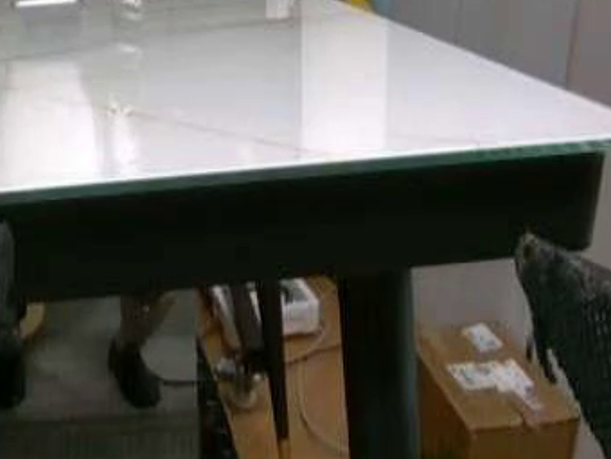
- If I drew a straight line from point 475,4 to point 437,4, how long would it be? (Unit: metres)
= 0.185
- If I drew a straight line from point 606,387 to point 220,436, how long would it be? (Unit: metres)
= 1.207
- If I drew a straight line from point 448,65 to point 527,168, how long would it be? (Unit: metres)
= 0.135
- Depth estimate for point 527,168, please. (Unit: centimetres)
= 28.5
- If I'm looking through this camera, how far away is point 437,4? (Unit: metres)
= 1.579
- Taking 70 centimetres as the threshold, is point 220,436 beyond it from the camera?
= yes
